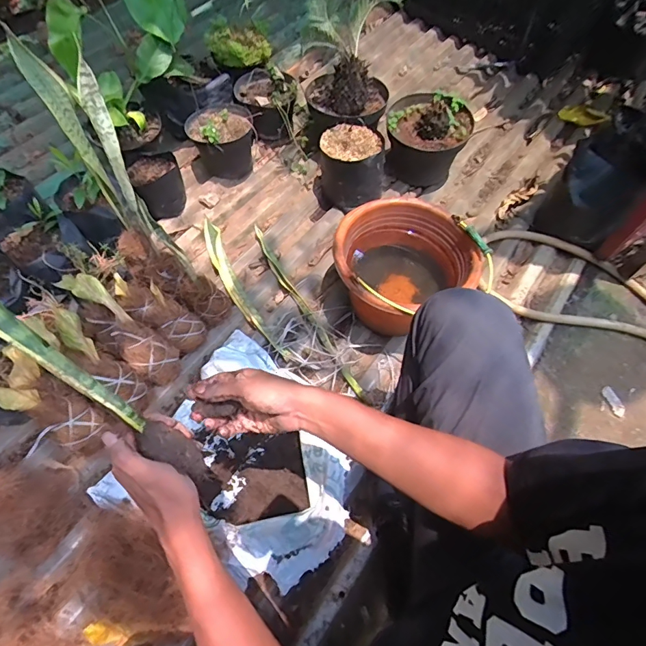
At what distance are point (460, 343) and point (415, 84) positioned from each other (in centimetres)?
134.4

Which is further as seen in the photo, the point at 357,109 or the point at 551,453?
the point at 357,109

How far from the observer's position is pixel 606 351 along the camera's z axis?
2.969 ft

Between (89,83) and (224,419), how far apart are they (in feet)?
1.786

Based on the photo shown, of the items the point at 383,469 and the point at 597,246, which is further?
the point at 597,246

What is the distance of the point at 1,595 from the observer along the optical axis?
25.18 inches

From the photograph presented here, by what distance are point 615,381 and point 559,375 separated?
11.6cm

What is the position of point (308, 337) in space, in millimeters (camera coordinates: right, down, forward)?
(-30, 30, 903)

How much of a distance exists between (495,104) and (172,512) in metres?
1.601

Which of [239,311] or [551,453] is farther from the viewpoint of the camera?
[239,311]

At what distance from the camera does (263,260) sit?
3.338 feet

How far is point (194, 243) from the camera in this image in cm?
104.7

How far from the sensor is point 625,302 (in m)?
0.962

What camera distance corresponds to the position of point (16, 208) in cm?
89.3

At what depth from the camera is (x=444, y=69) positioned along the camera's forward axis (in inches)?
59.88

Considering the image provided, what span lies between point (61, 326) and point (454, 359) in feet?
2.008

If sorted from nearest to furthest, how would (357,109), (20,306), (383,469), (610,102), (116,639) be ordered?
(383,469)
(116,639)
(20,306)
(357,109)
(610,102)

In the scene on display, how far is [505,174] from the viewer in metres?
1.219

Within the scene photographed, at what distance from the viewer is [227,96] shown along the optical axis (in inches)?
44.89

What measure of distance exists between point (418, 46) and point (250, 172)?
99.4 cm

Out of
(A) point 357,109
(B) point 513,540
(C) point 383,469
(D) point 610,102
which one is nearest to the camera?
(B) point 513,540

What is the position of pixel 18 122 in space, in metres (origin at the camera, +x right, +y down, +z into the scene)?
(-0.890, -0.587, 1.226)

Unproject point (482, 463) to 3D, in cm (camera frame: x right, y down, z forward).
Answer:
(15.5, 13.7, 40.9)
